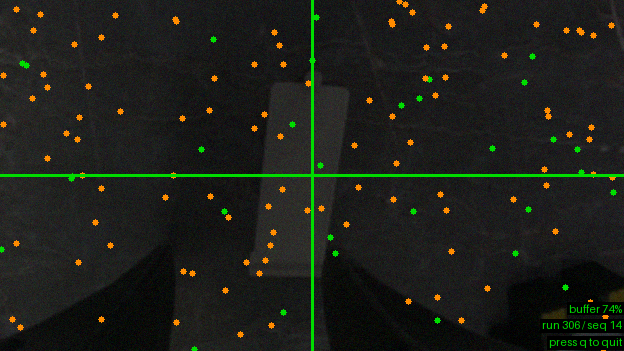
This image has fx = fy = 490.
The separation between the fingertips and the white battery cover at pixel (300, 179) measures 3 cm.
